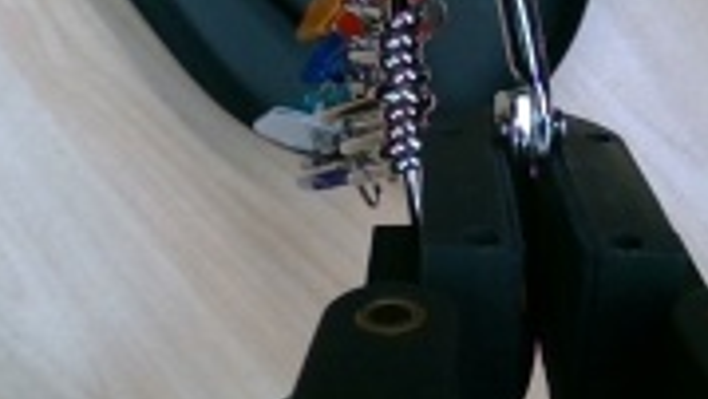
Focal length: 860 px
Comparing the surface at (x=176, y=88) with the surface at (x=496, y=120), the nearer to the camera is the surface at (x=496, y=120).
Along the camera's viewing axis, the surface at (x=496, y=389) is eight centimetres out.
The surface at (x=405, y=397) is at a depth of seven centimetres.
